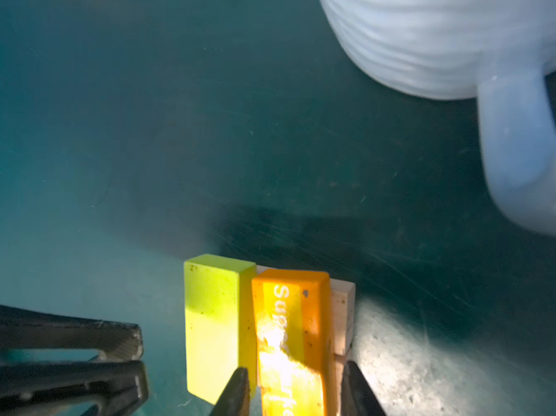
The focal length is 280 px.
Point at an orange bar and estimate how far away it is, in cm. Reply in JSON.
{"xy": [291, 296], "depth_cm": 10.1}
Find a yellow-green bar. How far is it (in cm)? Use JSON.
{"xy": [220, 317], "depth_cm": 11.7}
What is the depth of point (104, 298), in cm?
20.3
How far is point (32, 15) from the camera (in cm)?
20.7
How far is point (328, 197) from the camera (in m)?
0.121
